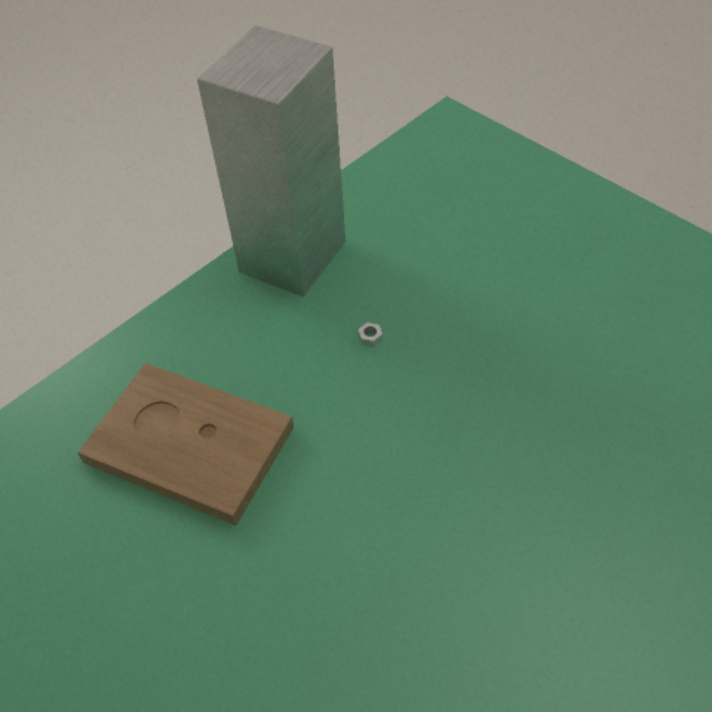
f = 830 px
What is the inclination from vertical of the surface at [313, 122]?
0 deg
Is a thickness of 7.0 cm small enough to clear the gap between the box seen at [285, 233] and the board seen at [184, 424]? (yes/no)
yes
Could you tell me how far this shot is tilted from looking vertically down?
38 deg
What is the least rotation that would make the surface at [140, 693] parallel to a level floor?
0 deg
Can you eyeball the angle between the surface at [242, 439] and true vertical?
90 deg
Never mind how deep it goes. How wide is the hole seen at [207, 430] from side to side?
1.4 cm
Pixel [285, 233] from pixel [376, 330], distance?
11.7 cm
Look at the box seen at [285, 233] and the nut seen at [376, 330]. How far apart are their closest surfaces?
7.1 cm
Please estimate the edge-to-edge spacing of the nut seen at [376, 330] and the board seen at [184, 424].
10.3 cm
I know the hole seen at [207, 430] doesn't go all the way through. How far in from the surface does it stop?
0.5 cm
